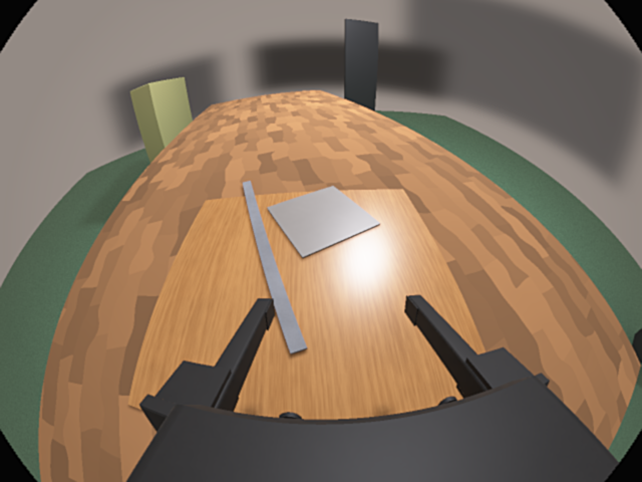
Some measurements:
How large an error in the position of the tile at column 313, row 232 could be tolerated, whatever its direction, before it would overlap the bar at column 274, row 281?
12 mm.
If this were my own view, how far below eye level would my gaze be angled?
43 degrees.
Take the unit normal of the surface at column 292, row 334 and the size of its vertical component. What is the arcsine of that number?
90 degrees.
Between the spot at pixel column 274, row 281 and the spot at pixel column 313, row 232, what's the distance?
80 mm.
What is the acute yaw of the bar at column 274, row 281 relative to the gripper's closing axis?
68 degrees.
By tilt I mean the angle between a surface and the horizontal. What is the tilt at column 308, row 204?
0 degrees.
